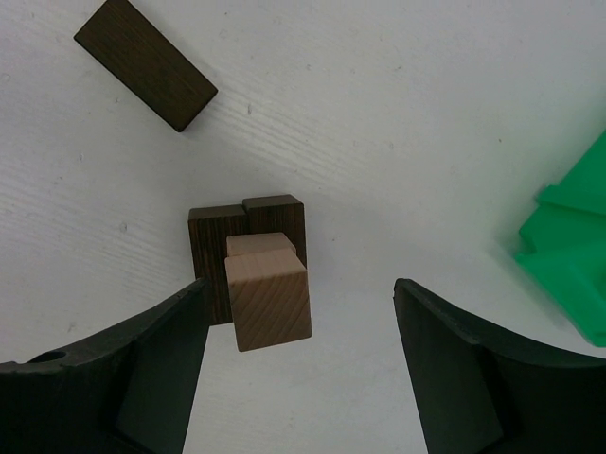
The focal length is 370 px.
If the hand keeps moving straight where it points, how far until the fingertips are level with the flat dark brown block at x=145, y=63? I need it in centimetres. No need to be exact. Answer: 9 cm
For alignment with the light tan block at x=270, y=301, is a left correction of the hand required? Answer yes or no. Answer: yes
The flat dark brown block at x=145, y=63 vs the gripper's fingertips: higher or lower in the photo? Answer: higher
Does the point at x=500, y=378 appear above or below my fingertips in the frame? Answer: below
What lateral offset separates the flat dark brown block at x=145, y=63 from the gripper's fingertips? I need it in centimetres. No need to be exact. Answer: left 8 cm
